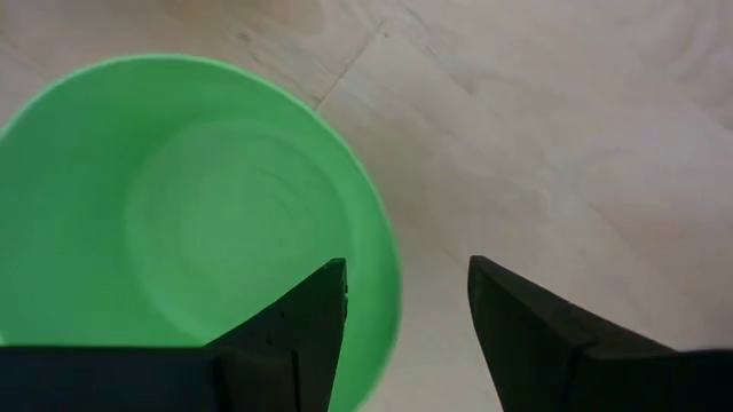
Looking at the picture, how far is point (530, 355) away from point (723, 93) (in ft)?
0.388

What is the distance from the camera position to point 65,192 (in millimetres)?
117

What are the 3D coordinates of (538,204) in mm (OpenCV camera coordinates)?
(61, -1, 131)

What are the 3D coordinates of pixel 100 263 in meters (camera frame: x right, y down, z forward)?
(-0.096, 0.020, 0.130)

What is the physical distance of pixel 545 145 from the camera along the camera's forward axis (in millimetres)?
127

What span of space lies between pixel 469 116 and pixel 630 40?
0.184 feet

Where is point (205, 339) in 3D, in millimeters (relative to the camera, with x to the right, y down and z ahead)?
(-65, 53, 146)

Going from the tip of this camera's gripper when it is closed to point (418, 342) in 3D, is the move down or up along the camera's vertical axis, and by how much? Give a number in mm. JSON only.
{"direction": "down", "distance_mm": 35}

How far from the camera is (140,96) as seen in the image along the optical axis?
0.112 meters

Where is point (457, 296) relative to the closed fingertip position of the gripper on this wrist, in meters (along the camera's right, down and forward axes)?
(0.023, 0.016, 0.030)

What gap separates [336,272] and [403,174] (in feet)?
0.176

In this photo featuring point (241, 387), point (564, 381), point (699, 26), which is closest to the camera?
point (241, 387)

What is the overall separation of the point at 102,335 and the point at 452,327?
0.413 ft

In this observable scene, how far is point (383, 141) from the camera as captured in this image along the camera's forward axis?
13.1 cm

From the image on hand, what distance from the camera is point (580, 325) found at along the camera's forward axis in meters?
0.064

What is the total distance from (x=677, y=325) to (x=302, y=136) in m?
0.154

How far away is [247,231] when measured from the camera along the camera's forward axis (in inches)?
5.47

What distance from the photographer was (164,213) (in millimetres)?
138

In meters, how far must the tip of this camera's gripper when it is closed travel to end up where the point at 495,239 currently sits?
0.044

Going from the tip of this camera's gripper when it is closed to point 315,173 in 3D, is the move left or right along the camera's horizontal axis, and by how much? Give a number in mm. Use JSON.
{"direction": "left", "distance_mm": 30}

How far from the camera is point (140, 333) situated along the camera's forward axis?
0.135m

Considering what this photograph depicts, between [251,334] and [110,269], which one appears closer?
[251,334]

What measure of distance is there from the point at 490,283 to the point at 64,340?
0.437 ft

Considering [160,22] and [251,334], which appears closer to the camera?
[251,334]

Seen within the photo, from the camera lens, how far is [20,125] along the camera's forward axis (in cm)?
10.0

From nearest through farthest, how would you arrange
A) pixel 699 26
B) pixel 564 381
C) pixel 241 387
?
1. pixel 241 387
2. pixel 564 381
3. pixel 699 26
